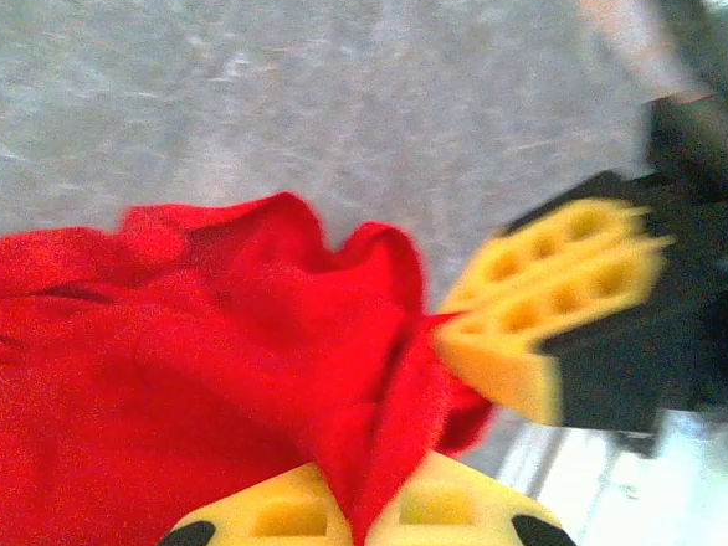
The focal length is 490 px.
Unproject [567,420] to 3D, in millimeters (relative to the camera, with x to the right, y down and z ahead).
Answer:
(56, 41, 134)

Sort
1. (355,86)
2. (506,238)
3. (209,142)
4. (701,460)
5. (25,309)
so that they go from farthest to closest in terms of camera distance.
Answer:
(701,460) → (355,86) → (209,142) → (25,309) → (506,238)

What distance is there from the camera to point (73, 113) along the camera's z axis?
0.928ft

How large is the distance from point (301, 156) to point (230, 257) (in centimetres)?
9.6

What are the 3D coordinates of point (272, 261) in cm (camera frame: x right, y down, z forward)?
(-5.6, -0.7, 29.7)

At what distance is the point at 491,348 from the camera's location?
129mm

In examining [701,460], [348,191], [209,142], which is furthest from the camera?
[701,460]

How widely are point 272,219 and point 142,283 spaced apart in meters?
0.087

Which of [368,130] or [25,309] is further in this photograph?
[368,130]

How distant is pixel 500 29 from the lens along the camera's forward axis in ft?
1.504

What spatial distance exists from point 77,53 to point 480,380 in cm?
30.3

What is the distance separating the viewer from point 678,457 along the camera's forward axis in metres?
0.431

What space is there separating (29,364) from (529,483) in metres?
0.325

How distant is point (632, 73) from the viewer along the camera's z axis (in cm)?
53.4

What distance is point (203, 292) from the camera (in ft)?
0.848

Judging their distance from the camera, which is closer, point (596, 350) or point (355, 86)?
point (596, 350)

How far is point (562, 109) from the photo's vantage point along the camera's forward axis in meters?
0.470

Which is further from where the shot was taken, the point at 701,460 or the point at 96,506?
the point at 701,460

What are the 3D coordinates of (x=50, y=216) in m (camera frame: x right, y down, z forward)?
(-0.173, -0.031, 0.265)

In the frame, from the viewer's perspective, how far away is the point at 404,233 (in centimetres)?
31.5

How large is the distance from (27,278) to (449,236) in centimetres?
27.3

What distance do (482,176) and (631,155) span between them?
0.202 m

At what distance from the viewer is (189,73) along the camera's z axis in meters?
0.319
